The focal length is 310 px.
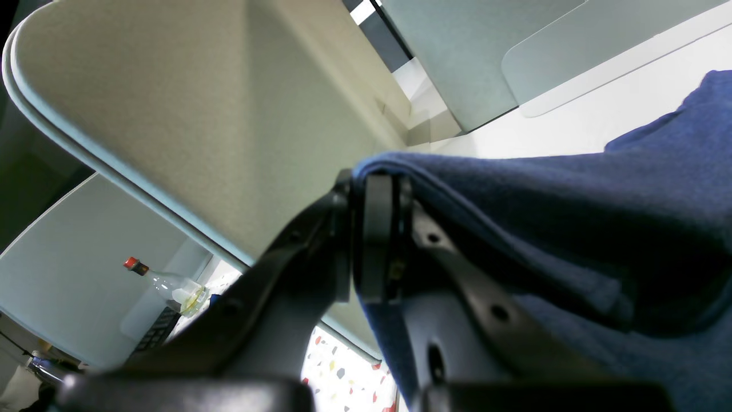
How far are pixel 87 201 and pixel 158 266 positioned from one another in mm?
276

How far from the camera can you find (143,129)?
0.234m

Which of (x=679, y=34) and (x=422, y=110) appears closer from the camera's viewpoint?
(x=679, y=34)

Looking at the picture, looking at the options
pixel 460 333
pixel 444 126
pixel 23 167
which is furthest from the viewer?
pixel 23 167

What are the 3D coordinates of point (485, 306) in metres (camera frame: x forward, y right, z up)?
(0.064, 0.024, -0.020)

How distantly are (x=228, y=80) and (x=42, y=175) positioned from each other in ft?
10.595

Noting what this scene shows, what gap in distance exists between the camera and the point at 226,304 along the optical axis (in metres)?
0.063

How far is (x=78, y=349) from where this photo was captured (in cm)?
85.0

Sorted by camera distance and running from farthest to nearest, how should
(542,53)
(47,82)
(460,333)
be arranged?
1. (542,53)
2. (47,82)
3. (460,333)

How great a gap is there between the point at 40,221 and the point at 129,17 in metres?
0.928

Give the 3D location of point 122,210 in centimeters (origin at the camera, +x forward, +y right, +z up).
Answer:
(97.5, -78.6, -0.3)

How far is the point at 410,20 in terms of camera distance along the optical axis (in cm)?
47.4

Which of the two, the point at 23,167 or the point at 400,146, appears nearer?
the point at 400,146

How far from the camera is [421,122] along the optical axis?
78.4 cm

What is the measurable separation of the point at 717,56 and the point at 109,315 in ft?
4.525

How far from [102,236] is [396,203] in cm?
116.4

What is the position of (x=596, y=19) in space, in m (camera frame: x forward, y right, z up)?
(0.435, 0.319, 0.270)

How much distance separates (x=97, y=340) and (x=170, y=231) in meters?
0.366

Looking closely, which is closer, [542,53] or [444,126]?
[542,53]

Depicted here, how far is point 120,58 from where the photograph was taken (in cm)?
24.1

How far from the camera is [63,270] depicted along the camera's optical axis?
0.851 meters

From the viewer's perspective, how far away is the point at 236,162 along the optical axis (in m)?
0.294

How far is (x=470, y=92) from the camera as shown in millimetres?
534
